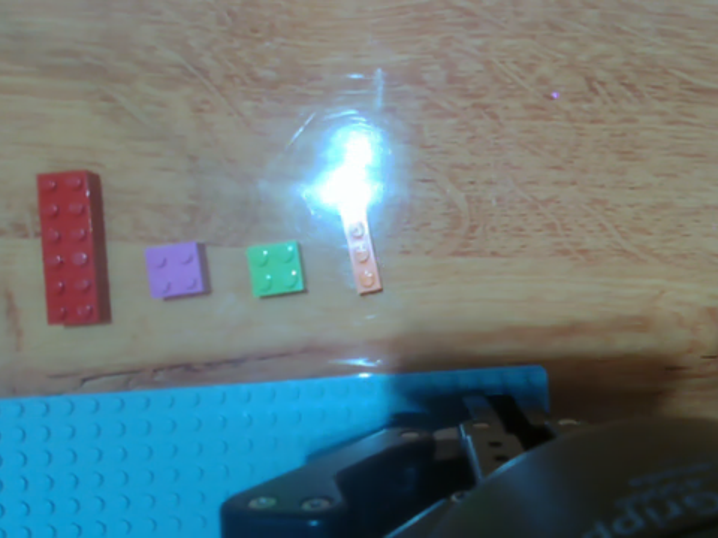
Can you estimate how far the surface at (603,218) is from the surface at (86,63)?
Best guess: 0.178 meters.

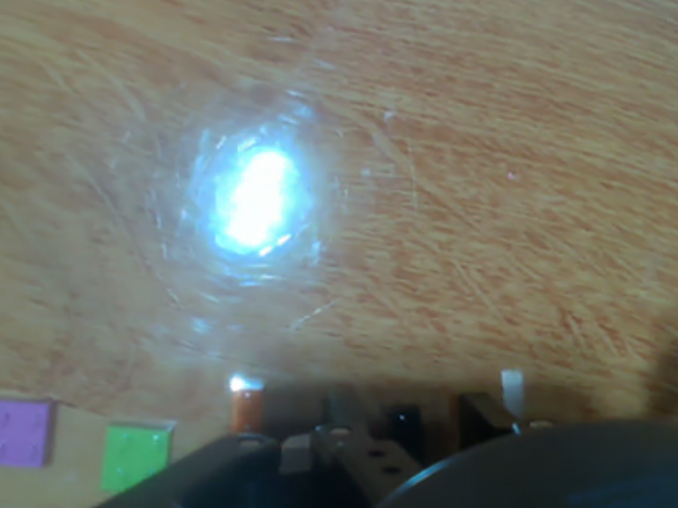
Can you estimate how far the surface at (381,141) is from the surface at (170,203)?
Best guess: 0.060 meters.

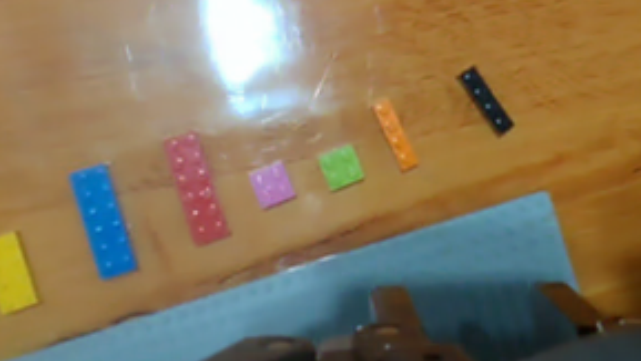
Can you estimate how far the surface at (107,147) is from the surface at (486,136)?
Best guess: 0.170 meters.

